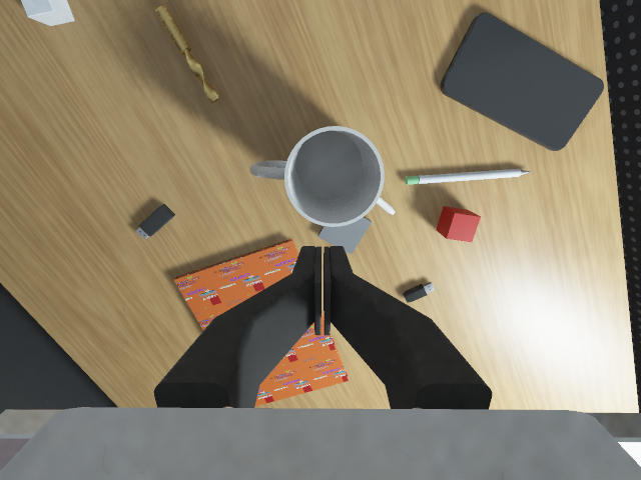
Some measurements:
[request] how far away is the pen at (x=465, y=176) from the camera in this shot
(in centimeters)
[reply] 33.6
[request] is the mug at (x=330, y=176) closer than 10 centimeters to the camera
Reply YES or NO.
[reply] NO
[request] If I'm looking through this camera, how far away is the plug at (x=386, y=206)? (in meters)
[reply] 0.347
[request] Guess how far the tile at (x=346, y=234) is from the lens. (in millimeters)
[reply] 358
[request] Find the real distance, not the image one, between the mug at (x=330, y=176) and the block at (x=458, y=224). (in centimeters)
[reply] 15.4
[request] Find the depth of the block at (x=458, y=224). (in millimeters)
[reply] 332
